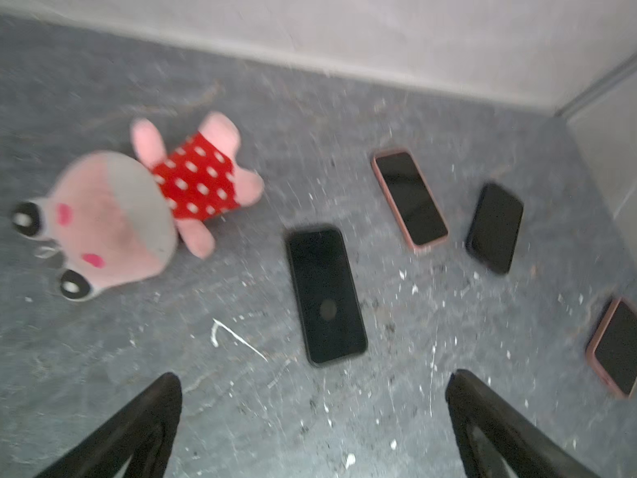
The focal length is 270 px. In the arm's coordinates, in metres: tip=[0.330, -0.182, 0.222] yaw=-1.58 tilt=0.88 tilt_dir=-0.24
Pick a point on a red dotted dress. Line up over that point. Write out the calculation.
Red dotted dress: pixel (197, 181)
Spot straight below the gripper: (260, 364)
Gap right in the picture ≈ -0.076 m
Gap up in the picture ≈ 0.158 m
Picture right, in the arm's axes = (cos(yaw), sin(yaw)) = (cos(-1.58), sin(-1.58)) = (-0.009, -1.000)
Picture up, in the arm's axes = (-sin(yaw), cos(yaw)) = (1.000, -0.009)
Move = gap right × picture right + gap up × picture up = -0.076 × (-0.009, -1.000) + 0.158 × (1.000, -0.009) = (0.159, 0.075) m
Target = tip + move = (0.330, -0.182) + (0.159, 0.075) = (0.489, -0.107) m
Length of the move = √(0.159² + 0.075²) = 0.176 m
Already lined up (within 0.02 m)? 0.176 ≥ 0.02, so no
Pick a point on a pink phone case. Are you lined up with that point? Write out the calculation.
Pink phone case: pixel (409, 199)
Spot straight below the gripper: (260, 364)
Gap right in the picture ≈ 0.200 m
Gap up in the picture ≈ 0.204 m
Picture right, in the arm's axes = (cos(yaw), sin(yaw)) = (cos(-1.58), sin(-1.58)) = (-0.009, -1.000)
Picture up, in the arm's axes = (-sin(yaw), cos(yaw)) = (1.000, -0.009)
Move = gap right × picture right + gap up × picture up = 0.200 × (-0.009, -1.000) + 0.204 × (1.000, -0.009) = (0.202, -0.202) m
Target = tip + move = (0.330, -0.182) + (0.202, -0.202) = (0.532, -0.384) m
Length of the move = √(0.202² + (-0.202)²) = 0.286 m
Lined up (within 0.02 m)? 0.286 ≥ 0.02, so no
